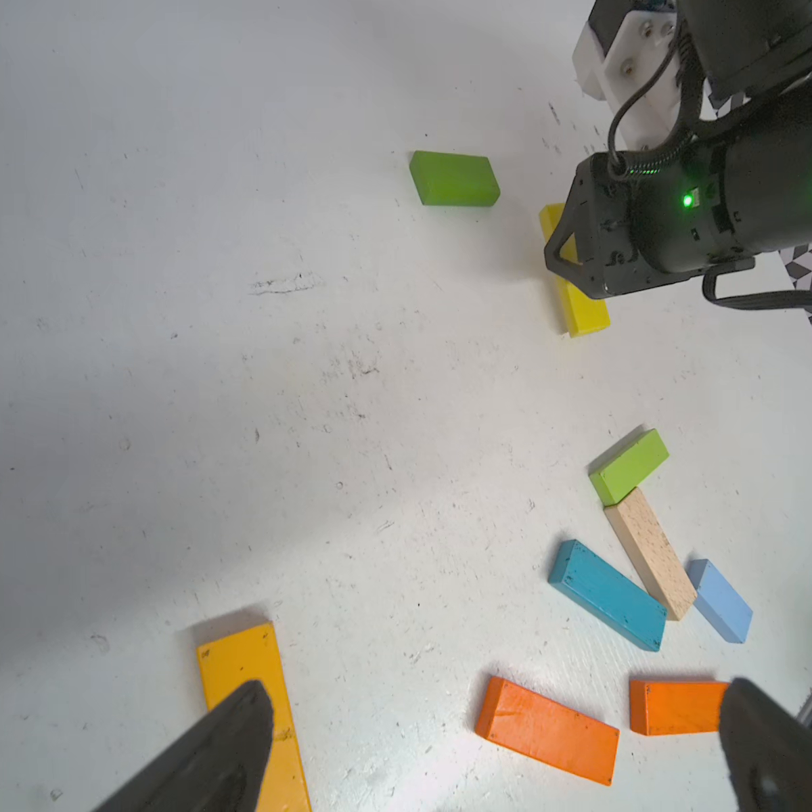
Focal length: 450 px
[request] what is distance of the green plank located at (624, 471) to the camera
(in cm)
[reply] approx. 33.3 cm
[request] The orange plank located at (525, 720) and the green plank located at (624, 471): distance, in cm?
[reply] approx. 16.8 cm
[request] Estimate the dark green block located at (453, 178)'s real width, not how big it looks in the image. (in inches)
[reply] approx. 1.4 in
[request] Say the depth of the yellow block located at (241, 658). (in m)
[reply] approx. 0.192 m
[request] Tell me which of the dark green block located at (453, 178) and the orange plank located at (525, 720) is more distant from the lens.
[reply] the dark green block
